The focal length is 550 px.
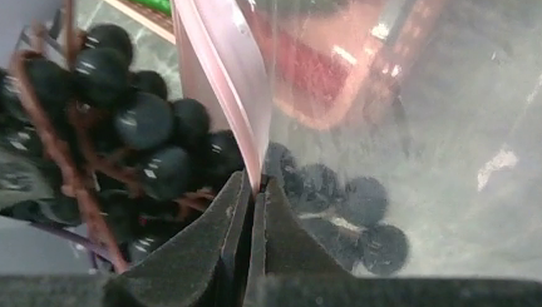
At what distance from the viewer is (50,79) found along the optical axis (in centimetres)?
16.0

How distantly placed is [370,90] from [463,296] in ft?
1.131

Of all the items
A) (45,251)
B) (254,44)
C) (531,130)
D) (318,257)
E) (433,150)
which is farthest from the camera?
(45,251)

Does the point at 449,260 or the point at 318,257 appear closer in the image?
the point at 318,257

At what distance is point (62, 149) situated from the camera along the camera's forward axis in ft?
0.533

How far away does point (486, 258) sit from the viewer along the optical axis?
0.347 metres

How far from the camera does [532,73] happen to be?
33.8cm

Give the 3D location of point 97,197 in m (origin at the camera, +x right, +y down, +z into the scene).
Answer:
(-0.055, 0.014, 0.174)

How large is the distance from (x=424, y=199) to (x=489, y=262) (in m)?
0.055

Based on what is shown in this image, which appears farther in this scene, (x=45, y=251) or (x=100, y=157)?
(x=45, y=251)

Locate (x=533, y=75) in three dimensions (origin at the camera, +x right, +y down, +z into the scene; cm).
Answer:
(16.6, -4.9, 33.7)

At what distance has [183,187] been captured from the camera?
7.05 inches

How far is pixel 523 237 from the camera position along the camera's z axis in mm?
335

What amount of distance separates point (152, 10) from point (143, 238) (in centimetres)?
33.2

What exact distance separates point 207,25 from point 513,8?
0.276 m

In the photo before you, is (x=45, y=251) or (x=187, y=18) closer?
(x=187, y=18)

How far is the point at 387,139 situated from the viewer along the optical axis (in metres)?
0.367

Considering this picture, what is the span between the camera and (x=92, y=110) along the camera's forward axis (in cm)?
16.9

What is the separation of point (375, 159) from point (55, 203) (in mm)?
236

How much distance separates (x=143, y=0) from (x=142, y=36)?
0.090 m

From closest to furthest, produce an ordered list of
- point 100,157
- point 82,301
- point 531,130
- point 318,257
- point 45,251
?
point 82,301, point 318,257, point 100,157, point 531,130, point 45,251

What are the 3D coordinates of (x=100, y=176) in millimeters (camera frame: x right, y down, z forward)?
(-54, 7, 175)

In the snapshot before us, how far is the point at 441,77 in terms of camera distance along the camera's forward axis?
14.23 inches
